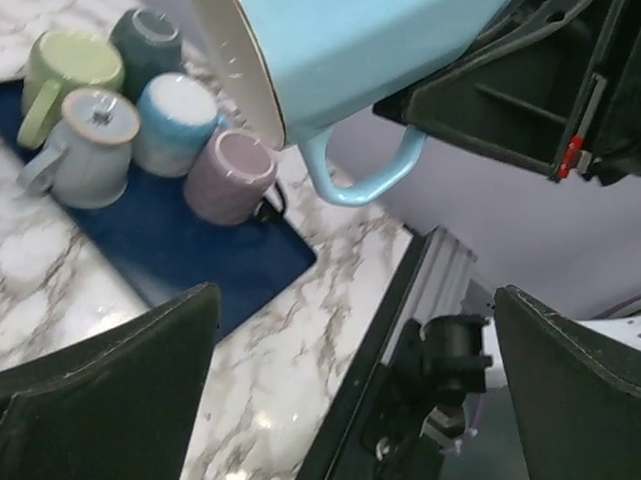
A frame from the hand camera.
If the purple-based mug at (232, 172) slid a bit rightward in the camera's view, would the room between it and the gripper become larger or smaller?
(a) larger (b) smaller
(b) smaller
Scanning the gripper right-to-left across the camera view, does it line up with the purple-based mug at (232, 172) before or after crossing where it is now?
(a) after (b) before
(a) after
